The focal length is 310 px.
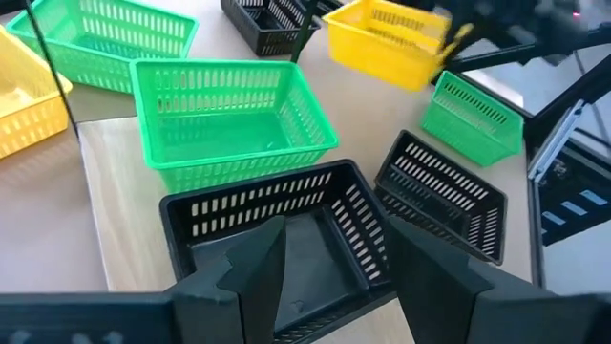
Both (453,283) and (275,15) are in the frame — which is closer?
(453,283)

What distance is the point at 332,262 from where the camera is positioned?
27.6 centimetres

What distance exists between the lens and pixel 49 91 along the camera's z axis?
0.290 meters

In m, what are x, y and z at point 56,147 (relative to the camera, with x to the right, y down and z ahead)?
(-0.243, -0.026, 0.295)

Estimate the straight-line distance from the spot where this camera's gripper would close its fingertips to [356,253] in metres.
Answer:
0.170

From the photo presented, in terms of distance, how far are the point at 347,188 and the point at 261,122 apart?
130 millimetres

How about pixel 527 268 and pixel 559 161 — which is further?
pixel 559 161

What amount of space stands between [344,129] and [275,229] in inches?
14.38

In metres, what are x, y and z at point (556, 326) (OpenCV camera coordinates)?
(0.034, 0.020, 0.041)

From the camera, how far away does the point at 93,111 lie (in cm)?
32.7

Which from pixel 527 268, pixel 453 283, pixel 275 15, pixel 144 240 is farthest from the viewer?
pixel 275 15

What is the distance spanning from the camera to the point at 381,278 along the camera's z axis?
0.248 metres

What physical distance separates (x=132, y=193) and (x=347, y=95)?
34.0 cm

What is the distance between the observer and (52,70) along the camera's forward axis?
22.0 centimetres

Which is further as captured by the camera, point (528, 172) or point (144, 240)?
point (528, 172)

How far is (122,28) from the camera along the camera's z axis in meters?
0.384

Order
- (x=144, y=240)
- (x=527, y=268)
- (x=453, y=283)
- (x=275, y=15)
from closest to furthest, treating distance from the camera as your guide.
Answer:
(x=453, y=283)
(x=144, y=240)
(x=527, y=268)
(x=275, y=15)

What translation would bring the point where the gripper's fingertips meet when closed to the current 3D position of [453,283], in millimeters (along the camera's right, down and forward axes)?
(20, 4, -45)

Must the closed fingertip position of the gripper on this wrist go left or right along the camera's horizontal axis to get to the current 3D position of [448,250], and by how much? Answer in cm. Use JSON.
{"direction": "right", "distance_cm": 2.5}

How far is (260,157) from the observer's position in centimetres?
24.0

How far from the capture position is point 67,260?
246mm

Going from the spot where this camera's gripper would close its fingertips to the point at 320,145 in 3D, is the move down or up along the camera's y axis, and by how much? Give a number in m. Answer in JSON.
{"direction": "up", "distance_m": 0.044}

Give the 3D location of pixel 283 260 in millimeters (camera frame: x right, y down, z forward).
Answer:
(-8, 27, 98)

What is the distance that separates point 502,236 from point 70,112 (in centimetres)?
43.7

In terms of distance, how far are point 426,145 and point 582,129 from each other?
52.3 cm

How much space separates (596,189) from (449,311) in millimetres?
740

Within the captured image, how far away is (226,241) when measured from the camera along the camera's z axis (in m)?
0.260
